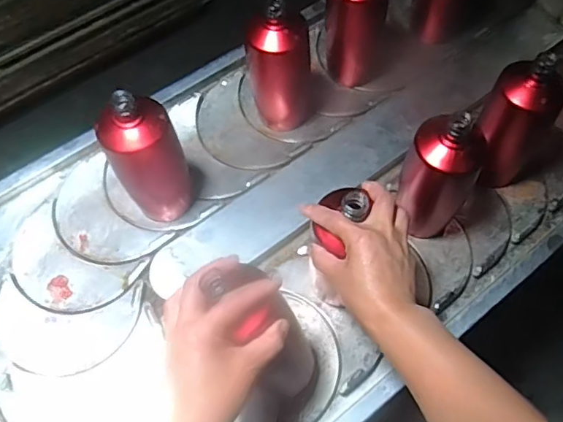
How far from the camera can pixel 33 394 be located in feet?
2.142

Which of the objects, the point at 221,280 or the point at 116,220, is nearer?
the point at 221,280

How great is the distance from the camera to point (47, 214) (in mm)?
754

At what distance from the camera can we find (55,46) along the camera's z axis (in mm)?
1568

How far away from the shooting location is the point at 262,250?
27.59 inches

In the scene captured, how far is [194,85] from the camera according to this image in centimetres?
83.4

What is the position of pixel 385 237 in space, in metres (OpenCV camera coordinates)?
(0.095, 0.024, 0.495)

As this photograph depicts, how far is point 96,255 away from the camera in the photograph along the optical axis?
2.372 feet

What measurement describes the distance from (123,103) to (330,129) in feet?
1.047

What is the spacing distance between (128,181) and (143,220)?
89mm

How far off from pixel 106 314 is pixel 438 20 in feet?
2.084

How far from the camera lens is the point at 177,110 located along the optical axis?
81.4cm

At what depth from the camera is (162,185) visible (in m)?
0.700

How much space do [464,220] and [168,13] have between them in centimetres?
128.9

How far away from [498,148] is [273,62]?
0.305 meters

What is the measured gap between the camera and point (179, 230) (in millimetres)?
729

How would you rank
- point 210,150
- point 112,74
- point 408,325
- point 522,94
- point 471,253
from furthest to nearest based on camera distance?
point 112,74 → point 210,150 → point 471,253 → point 522,94 → point 408,325

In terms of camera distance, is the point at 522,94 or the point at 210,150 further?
the point at 210,150

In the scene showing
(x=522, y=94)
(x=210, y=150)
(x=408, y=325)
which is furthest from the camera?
(x=210, y=150)

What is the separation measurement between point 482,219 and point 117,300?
48.8cm

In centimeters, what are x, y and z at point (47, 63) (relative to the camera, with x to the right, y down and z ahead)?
(-66.2, -41.8, 159.5)

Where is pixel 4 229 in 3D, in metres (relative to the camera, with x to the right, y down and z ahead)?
(-0.371, 0.025, 0.755)

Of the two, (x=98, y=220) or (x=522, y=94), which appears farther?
(x=98, y=220)
